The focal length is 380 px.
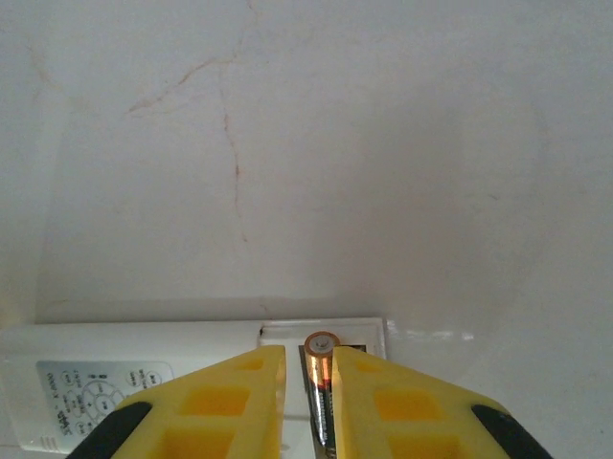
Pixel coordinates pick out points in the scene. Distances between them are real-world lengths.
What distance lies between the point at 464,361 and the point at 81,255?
5.68 inches

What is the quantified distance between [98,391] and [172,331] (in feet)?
0.128

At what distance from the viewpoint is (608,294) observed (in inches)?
4.06

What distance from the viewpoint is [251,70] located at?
0.377ft

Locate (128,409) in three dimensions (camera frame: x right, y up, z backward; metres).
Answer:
(-0.029, -0.029, -0.061)

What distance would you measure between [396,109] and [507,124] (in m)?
0.030

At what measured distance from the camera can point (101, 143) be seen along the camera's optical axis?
13.4cm

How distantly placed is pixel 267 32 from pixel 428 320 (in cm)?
10.1

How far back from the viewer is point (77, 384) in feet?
0.456

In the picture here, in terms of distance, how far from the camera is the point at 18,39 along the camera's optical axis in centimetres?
13.3

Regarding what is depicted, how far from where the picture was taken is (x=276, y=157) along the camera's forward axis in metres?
0.119

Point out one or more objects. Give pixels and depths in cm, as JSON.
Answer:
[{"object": "battery", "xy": [321, 347], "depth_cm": 10.7}]

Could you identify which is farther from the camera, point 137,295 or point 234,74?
point 137,295

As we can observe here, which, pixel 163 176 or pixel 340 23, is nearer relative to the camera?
pixel 340 23

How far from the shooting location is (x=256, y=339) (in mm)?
120

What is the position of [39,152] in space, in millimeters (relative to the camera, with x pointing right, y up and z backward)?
(-101, 29, -141)

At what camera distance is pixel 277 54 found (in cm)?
11.2

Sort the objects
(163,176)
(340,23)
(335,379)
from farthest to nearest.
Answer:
1. (163,176)
2. (340,23)
3. (335,379)
